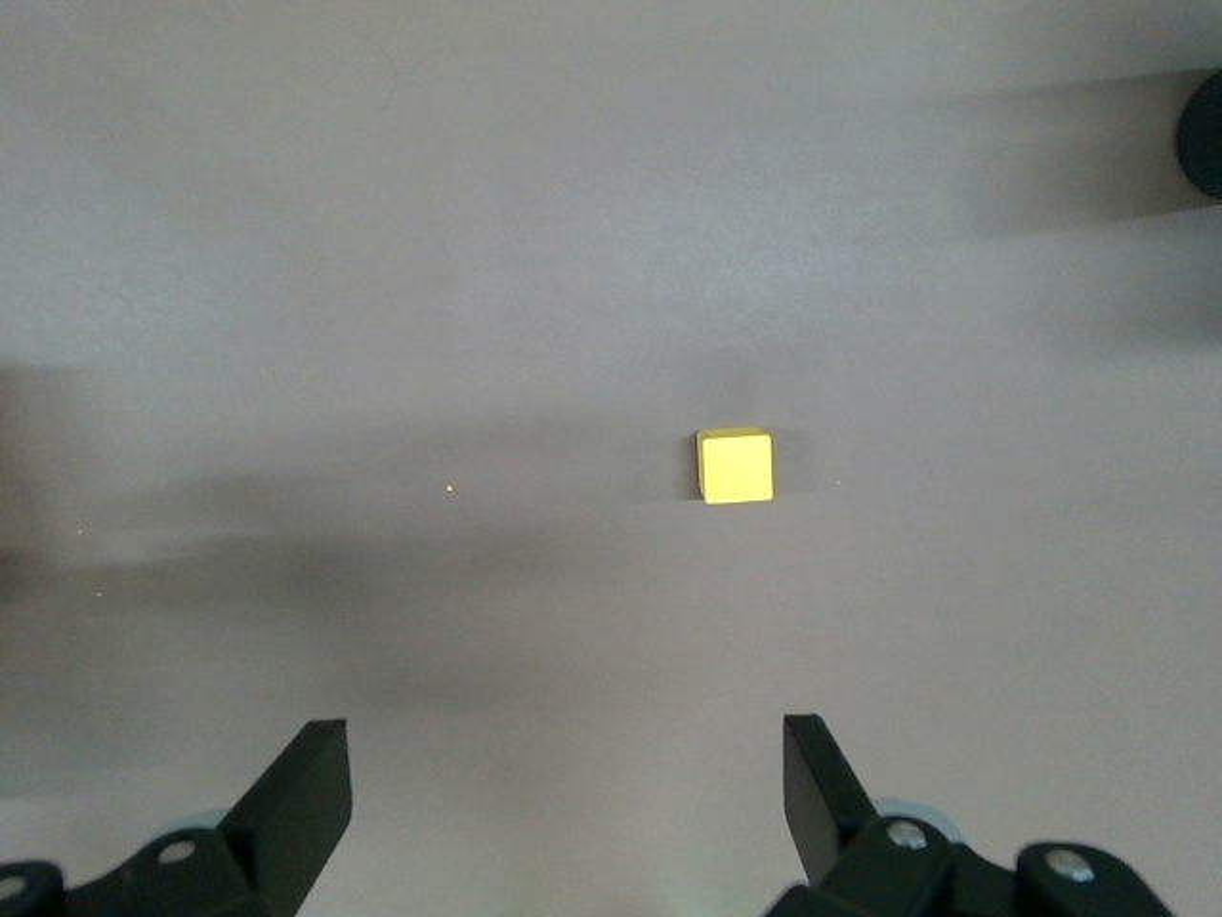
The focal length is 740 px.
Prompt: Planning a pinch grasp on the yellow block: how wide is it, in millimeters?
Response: 52

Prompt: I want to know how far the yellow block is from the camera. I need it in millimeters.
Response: 543

